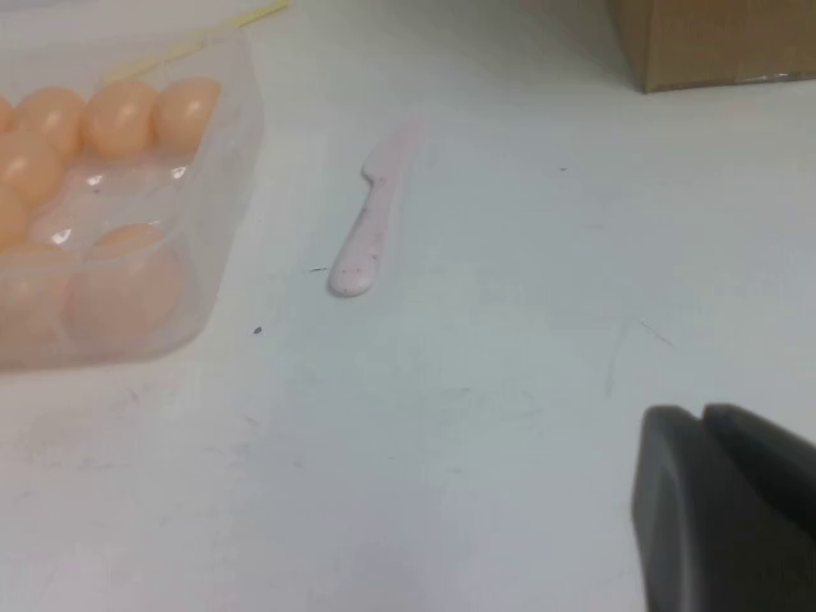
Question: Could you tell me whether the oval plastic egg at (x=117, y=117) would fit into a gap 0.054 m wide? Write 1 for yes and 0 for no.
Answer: 1

